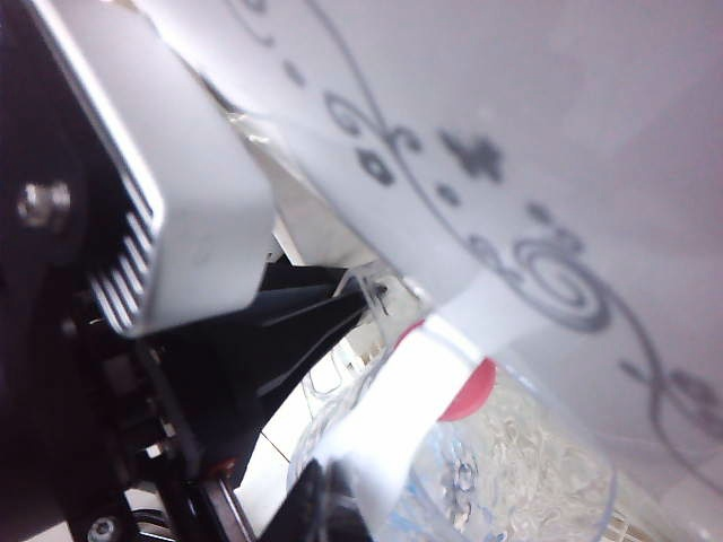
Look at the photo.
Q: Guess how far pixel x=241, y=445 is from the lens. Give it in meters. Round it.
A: 0.13 meters
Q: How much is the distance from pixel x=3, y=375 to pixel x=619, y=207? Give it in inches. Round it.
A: 4 inches
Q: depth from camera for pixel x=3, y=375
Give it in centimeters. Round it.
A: 9 centimeters
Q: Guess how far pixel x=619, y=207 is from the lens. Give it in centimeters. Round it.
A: 4 centimeters
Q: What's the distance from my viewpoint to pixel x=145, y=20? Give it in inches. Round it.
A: 4 inches
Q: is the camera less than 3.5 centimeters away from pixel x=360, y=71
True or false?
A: false
